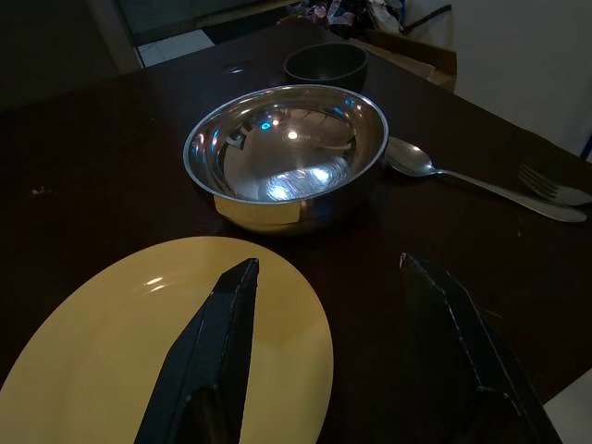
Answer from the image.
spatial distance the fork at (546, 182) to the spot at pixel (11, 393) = 43.2 cm
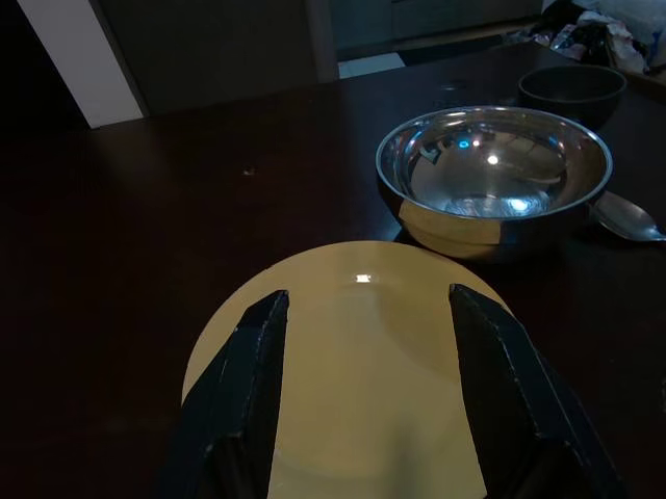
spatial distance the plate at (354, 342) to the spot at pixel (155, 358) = 14.0 cm
